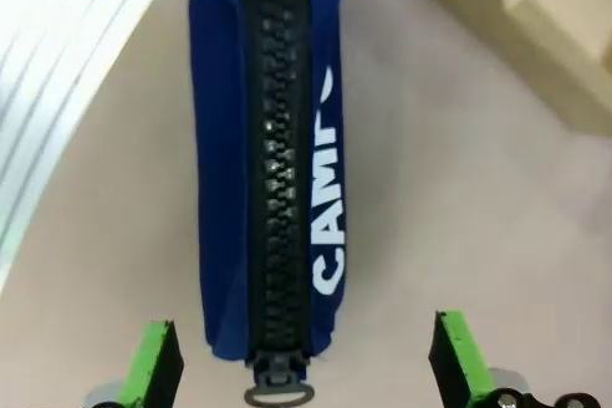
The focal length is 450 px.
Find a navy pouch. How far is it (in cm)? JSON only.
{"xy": [266, 5], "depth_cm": 16.9}
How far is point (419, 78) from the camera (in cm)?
25.4
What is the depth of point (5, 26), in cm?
38.0
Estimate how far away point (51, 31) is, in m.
0.383
